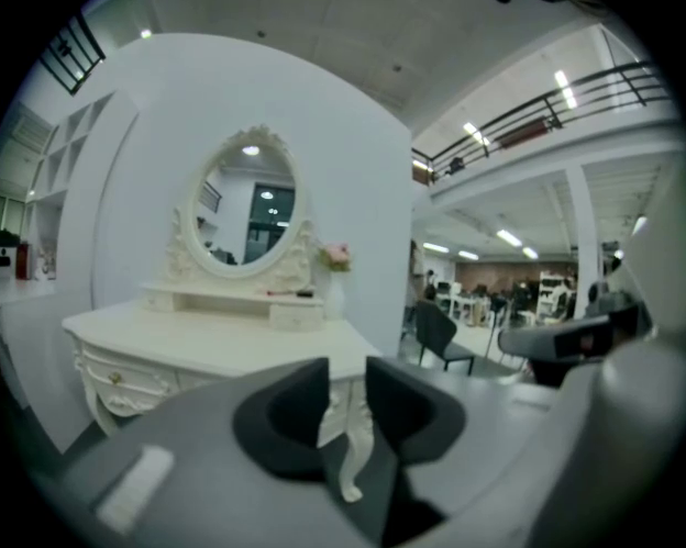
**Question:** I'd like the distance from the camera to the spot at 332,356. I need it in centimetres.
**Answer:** 36.3

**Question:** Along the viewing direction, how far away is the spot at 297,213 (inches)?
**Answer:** 25.8

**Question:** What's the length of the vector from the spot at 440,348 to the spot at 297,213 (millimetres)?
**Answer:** 1254

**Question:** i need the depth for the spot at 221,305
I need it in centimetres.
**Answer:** 55.9

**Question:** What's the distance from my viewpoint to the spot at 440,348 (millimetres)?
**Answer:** 1038

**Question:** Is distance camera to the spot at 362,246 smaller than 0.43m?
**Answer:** no

